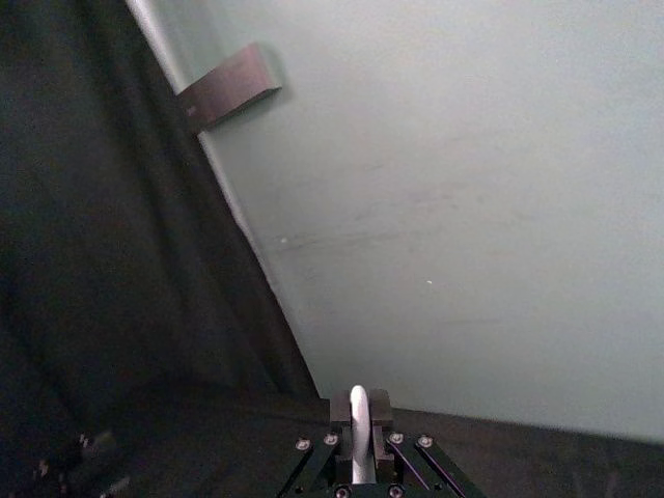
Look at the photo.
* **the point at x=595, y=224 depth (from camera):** 60 cm
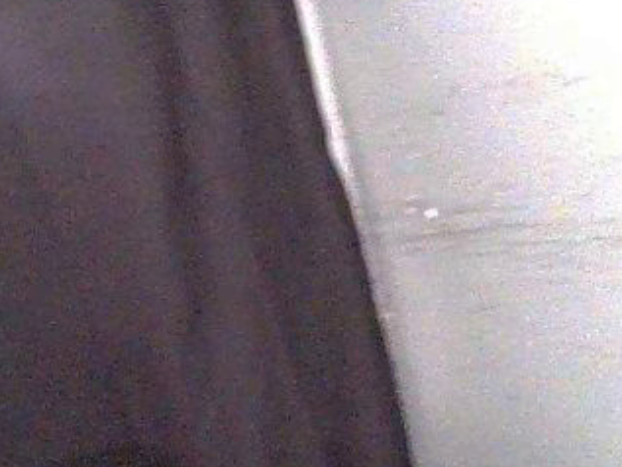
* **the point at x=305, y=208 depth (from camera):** 86 cm
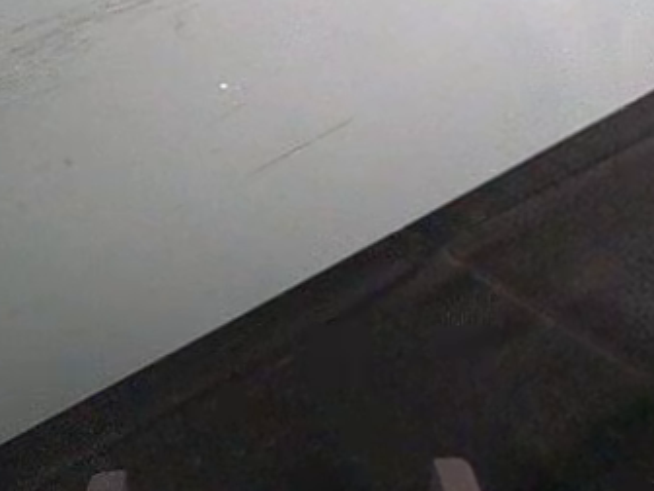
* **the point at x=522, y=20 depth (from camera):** 82 cm
